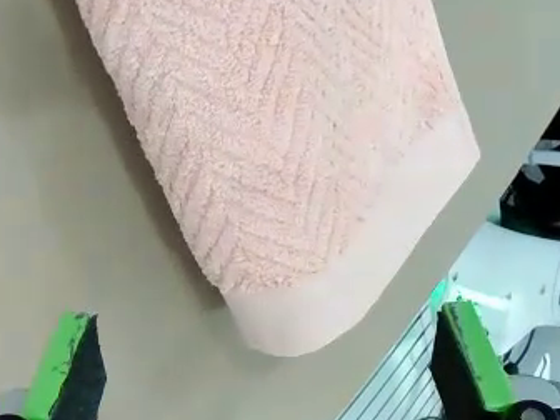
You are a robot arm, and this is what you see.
Work out how far the surface at (22, 417) is from the camera's viewpoint. 10.1 cm
Report the point-to-point distance between the surface at (22, 417) and the surface at (320, 217). 16.4 cm
Is the surface at (5, 255) less than 48 cm from the camera? Yep
What's the depth to the surface at (442, 154)? 32.4 cm
depth of the surface at (380, 374) 71.7 cm
Which is farther from the spot the photo was taken from, the surface at (122, 124) or the surface at (72, 419)? The surface at (122, 124)
Give the depth of the surface at (320, 217) relative to the camera. 24.8 cm
